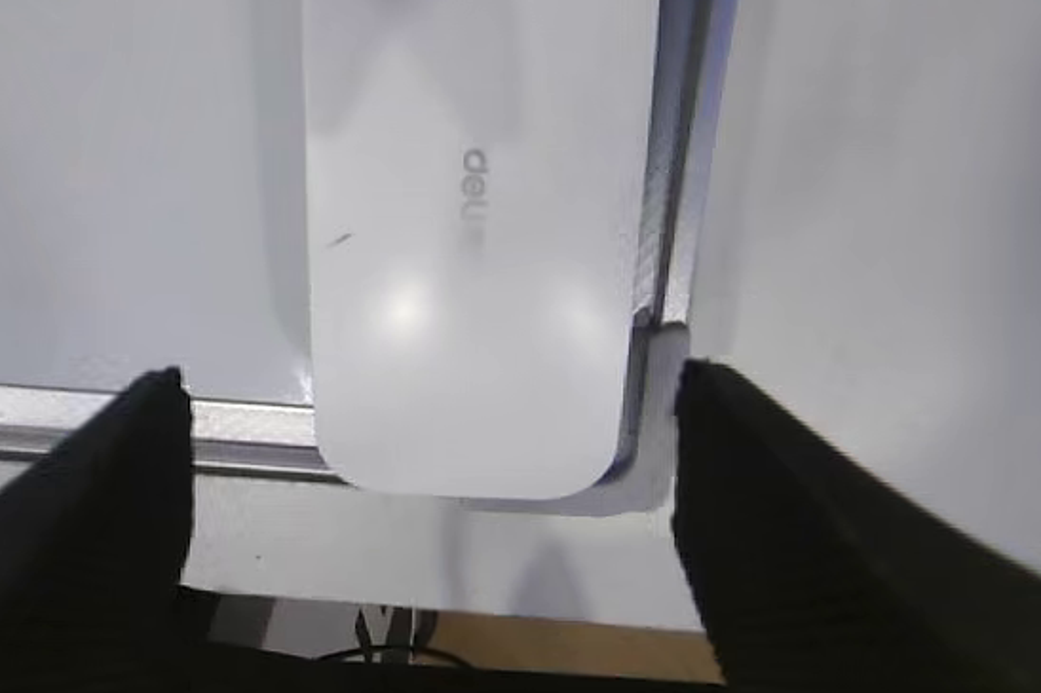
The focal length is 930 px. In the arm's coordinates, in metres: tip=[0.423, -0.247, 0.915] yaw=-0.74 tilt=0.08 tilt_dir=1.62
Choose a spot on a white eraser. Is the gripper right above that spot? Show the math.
White eraser: at (470, 168)
Where the gripper would land: (439, 263)
Offset right in the picture ≈ 0.006 m
Offset up in the picture ≈ 0.017 m
Picture right, in the arm's axes = (cos(yaw), sin(yaw)) = (cos(-0.74), sin(-0.74)) = (0.738, -0.674)
Picture up, in the arm's axes = (-sin(yaw), cos(yaw)) = (0.674, 0.738)
Move = offset right · picture right + offset up · picture up = 0.006 · (0.738, -0.674) + 0.017 · (0.674, 0.738) = (0.016, 0.009) m
Goal = tip + move = (0.423, -0.247) + (0.016, 0.009) = (0.439, -0.238) m
Distance to move = √(0.016² + 0.009²) = 0.018 m
Lined up (within 0.02 m)? 0.018 < 0.02, so yes
